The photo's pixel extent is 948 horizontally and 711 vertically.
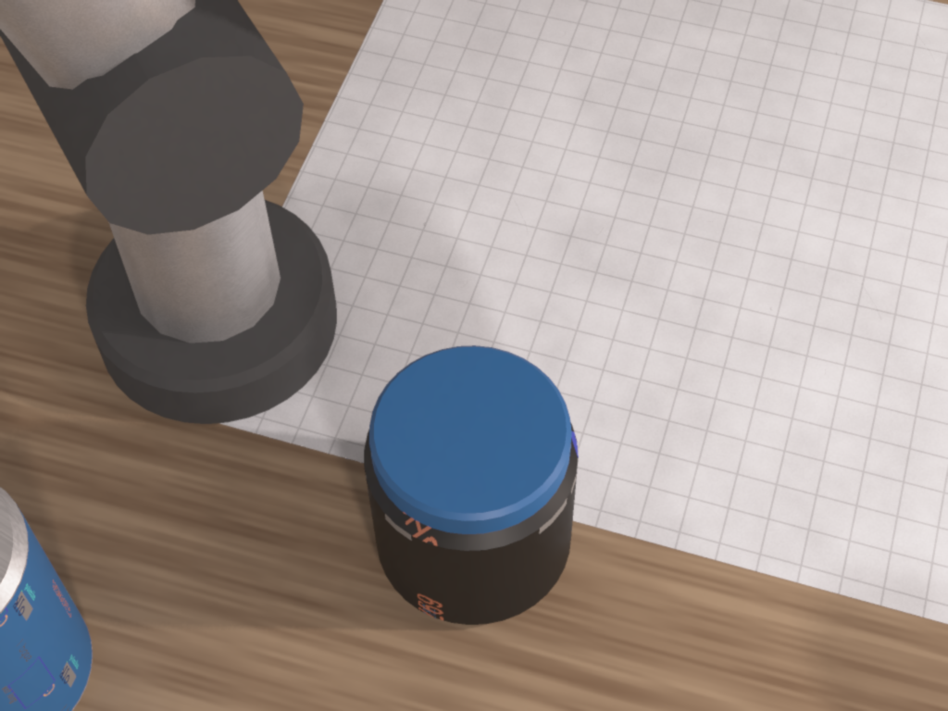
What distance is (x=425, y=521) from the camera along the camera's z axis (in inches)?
22.11

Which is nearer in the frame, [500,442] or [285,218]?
[500,442]

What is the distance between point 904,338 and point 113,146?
1.244ft

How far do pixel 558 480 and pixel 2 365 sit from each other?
0.291 meters

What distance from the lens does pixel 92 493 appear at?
26.29 inches

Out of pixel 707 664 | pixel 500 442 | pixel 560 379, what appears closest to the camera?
pixel 500 442

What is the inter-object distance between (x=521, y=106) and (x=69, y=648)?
1.196 ft

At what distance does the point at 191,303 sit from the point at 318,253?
0.075m

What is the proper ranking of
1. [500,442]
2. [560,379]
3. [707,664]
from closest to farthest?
[500,442]
[707,664]
[560,379]

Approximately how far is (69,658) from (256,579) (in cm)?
8.8

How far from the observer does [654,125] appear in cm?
78.0

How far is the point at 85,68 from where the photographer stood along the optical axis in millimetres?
516

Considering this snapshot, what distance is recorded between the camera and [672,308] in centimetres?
71.7

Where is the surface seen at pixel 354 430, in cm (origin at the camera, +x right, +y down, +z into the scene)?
(-5.4, 3.4, 68.3)

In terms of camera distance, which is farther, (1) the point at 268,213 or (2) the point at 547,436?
(1) the point at 268,213

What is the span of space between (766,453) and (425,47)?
0.972 ft

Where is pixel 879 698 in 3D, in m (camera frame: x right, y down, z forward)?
(0.164, 0.139, 0.612)

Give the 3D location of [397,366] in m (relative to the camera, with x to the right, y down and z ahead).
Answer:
(-0.036, 0.005, 0.702)

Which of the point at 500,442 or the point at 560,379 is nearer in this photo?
the point at 500,442

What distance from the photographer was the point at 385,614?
63.5 centimetres

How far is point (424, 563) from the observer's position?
0.585 meters

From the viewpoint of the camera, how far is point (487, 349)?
0.591 m

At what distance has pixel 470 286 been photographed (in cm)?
72.6
